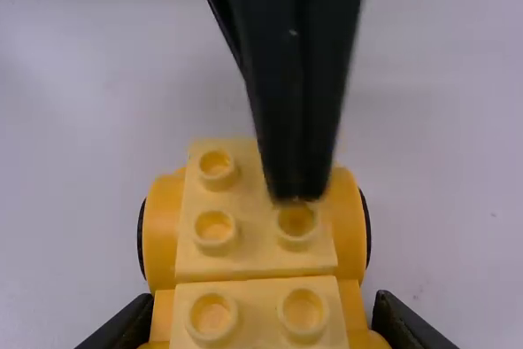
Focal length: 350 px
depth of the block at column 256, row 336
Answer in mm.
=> 61 mm.
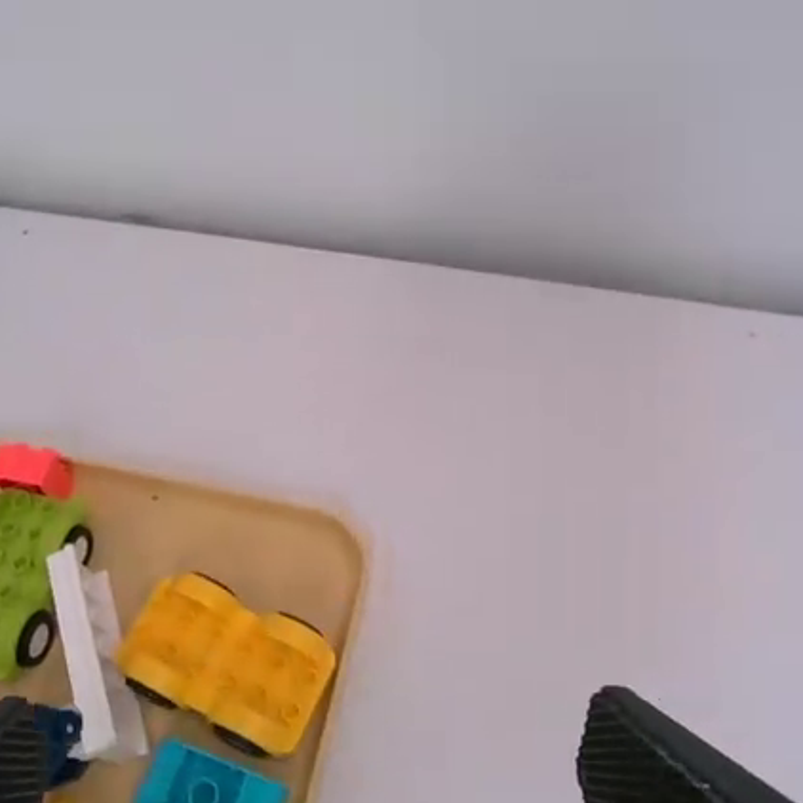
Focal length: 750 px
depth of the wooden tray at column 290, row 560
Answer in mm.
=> 388 mm.
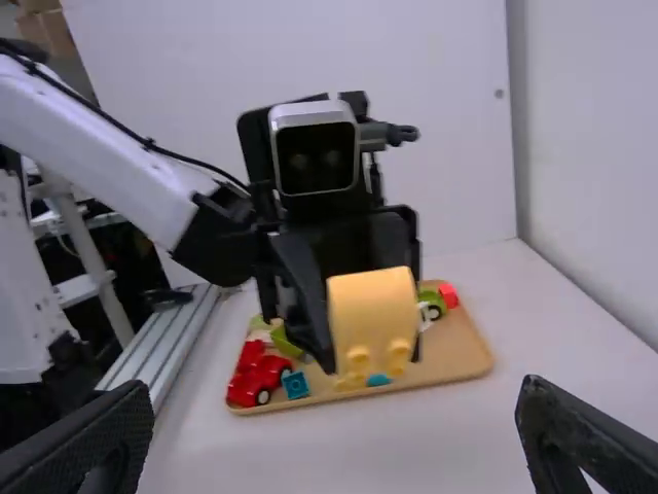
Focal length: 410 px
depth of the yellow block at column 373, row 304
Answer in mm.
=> 149 mm.
